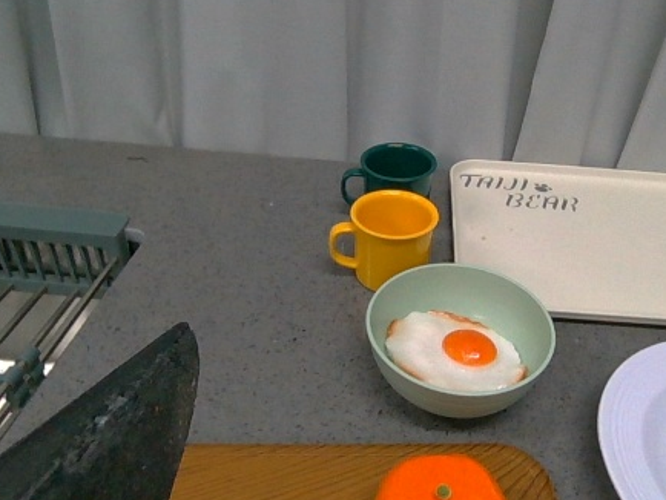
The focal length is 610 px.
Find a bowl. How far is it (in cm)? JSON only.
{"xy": [476, 293], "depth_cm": 49.0}
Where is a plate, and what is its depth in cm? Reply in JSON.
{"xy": [663, 448], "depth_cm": 40.8}
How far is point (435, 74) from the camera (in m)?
0.689
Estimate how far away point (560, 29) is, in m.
0.634
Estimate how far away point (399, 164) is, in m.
0.640
